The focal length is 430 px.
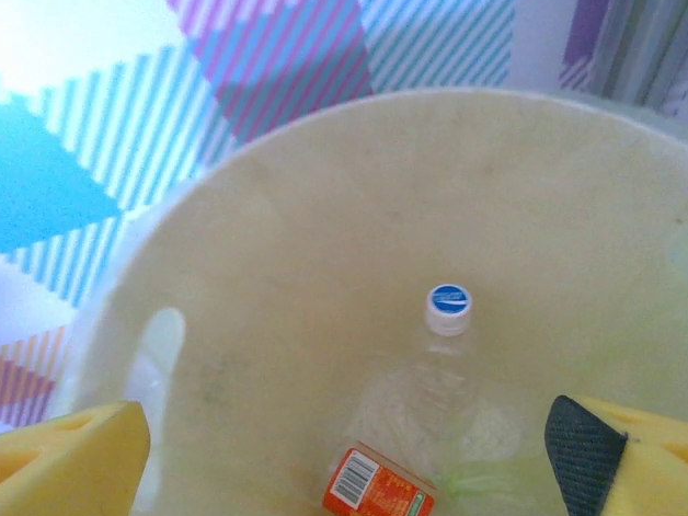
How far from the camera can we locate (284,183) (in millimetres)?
231

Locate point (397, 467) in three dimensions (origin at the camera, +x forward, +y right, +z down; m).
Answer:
(0.346, 0.043, 0.169)

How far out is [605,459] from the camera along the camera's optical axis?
0.244 ft

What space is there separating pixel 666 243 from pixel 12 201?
33.1 cm

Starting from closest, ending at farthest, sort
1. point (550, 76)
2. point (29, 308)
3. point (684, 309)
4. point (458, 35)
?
point (684, 309)
point (458, 35)
point (550, 76)
point (29, 308)

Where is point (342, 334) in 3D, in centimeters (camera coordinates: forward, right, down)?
(33.9, -0.1, 6.0)

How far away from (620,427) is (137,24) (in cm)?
23.4

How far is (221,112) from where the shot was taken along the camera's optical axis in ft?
0.795

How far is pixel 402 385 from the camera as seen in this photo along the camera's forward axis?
397 millimetres

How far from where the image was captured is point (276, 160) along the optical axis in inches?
8.81

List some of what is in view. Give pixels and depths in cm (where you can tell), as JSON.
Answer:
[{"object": "bin", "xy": [301, 203], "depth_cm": 24.0}, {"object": "clear crumpled bottle", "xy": [438, 389]}, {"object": "orange label", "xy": [378, 486], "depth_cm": 33.4}]

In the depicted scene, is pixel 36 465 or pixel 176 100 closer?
pixel 36 465

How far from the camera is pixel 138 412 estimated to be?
0.090 metres

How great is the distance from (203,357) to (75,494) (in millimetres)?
160

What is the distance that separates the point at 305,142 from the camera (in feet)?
0.733

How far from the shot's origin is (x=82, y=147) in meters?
0.236

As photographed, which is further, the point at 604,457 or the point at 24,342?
the point at 24,342

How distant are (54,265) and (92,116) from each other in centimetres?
12.8
